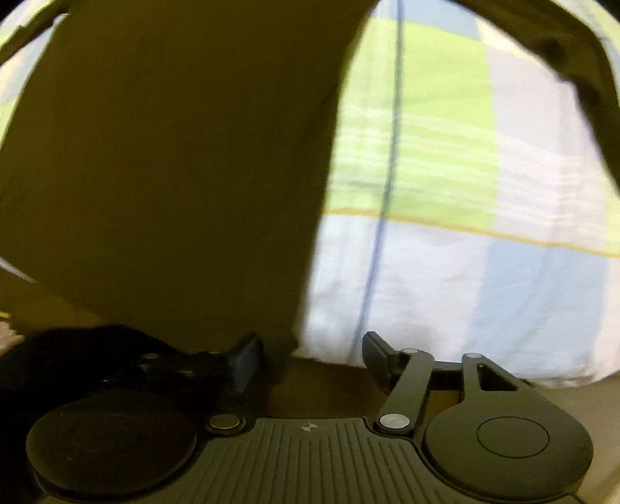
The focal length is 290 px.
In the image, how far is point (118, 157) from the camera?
21.8 centimetres

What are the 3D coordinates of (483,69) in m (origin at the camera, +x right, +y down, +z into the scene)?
(0.182, -0.202, 0.195)

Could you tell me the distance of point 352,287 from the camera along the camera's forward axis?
0.747ft

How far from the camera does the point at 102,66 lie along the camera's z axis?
22.9cm

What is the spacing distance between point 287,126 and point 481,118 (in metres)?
0.177

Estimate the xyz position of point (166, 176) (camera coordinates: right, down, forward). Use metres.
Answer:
(-0.114, -0.079, 0.217)

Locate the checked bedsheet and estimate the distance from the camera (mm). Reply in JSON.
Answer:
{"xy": [446, 155], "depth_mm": 208}

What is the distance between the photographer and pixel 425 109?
0.206m

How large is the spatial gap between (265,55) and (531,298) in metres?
0.323

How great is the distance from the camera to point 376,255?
0.730 ft

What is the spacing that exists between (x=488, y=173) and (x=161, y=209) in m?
0.284

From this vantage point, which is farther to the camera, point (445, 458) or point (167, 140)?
point (167, 140)

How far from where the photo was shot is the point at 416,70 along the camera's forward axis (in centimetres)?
20.3

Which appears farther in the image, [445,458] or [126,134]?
[126,134]

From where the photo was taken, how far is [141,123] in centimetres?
21.3

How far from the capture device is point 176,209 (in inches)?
8.68

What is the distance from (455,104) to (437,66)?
0.044 m
